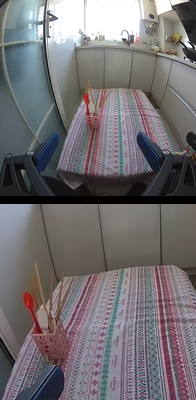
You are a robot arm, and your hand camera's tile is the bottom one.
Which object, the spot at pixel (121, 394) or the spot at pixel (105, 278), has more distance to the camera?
The spot at pixel (105, 278) is deeper.
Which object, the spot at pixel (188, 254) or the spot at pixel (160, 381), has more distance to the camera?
The spot at pixel (188, 254) is deeper.
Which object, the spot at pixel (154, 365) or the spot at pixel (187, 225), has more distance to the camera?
The spot at pixel (187, 225) is deeper.
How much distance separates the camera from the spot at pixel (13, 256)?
Roughly 98.6 cm from the viewpoint.
